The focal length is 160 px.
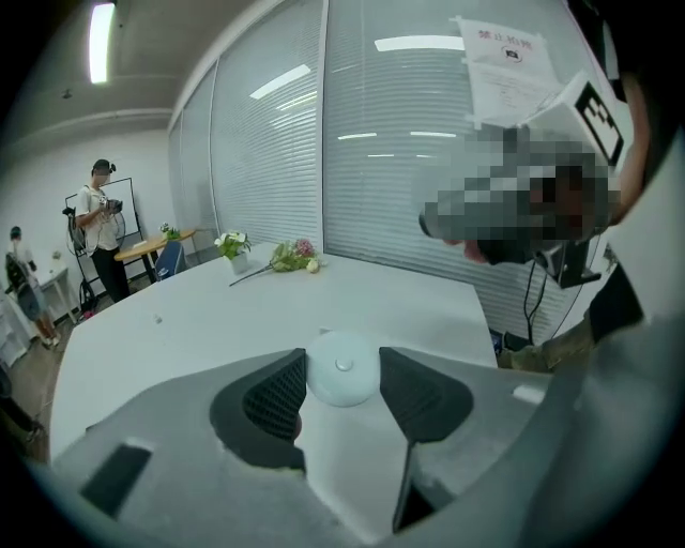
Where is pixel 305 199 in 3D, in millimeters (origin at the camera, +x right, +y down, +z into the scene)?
(-166, -308, 672)

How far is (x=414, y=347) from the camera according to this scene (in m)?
0.259

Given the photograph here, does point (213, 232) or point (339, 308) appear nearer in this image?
point (339, 308)

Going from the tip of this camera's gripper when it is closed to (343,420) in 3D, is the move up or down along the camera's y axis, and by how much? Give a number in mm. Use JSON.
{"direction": "down", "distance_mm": 136}

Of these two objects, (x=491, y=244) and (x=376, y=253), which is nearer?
(x=491, y=244)

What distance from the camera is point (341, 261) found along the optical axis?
2.038 feet

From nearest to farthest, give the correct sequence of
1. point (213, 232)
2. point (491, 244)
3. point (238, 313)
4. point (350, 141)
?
point (491, 244)
point (238, 313)
point (350, 141)
point (213, 232)

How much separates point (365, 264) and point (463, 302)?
0.344 metres

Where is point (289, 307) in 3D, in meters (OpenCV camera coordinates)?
(-0.126, 0.090, 0.364)

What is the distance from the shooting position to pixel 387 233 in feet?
1.898

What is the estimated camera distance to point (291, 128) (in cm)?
56.0

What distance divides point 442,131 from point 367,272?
1.701 ft

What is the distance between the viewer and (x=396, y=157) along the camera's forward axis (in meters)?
0.459

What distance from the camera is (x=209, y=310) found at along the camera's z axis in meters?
0.330

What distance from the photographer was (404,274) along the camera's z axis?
0.522 metres

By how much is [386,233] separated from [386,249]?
0.063m

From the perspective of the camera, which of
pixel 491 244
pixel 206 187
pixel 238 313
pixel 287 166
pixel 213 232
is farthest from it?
pixel 213 232

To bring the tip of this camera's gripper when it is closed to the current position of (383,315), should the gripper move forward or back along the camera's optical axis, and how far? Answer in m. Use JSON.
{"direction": "forward", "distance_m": 0.232}

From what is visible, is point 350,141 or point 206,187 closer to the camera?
point 350,141

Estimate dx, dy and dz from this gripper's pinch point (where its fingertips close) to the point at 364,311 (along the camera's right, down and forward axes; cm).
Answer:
(4.0, 4.3, 24.4)

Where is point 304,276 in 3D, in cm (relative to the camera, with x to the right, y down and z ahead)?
(-12.4, 2.3, 50.8)

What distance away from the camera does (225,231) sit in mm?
1147

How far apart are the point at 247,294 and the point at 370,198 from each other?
51.3 cm

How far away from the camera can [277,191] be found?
2.385 ft

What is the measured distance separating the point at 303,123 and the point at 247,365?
0.812 m

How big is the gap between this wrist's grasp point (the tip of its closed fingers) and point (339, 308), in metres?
0.258

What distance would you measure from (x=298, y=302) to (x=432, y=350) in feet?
1.013
